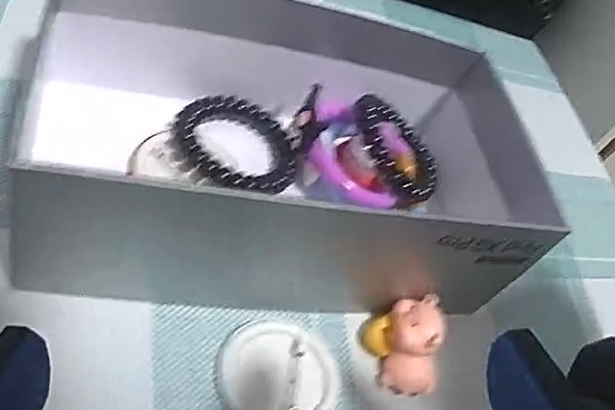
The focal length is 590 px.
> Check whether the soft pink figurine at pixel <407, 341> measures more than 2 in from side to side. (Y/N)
N
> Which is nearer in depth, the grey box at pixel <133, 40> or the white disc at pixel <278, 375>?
white disc
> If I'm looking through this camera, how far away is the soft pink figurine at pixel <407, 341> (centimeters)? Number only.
19.3
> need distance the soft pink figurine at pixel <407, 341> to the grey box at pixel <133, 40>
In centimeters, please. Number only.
15.0
